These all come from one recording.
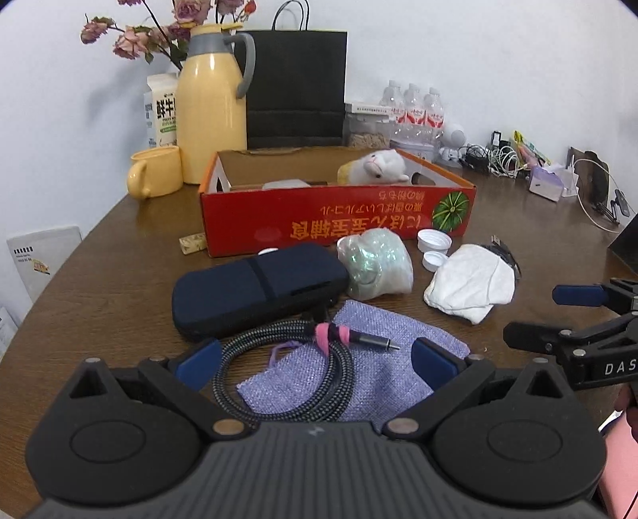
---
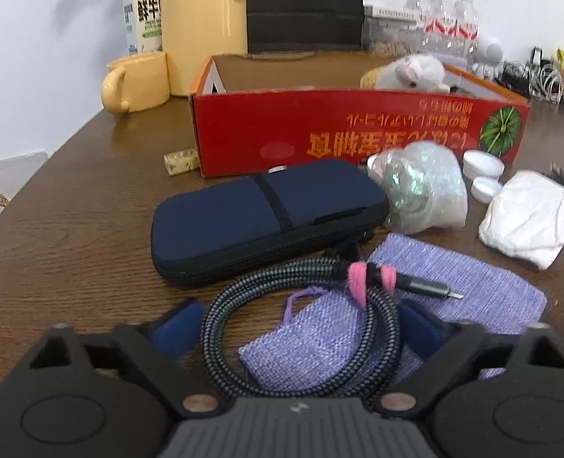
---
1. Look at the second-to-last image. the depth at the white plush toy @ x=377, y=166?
Looks like 14.0 inches.
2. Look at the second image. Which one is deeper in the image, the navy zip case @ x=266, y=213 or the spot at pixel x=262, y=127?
the spot at pixel x=262, y=127
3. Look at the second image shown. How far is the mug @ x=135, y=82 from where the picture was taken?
16.7 inches from the camera.
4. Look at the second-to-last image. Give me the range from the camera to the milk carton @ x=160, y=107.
Roughly 19.2 inches from the viewpoint.
